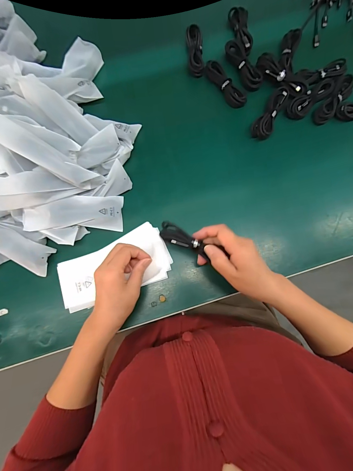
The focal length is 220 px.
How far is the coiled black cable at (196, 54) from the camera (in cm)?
45.2
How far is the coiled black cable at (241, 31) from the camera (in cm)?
46.1
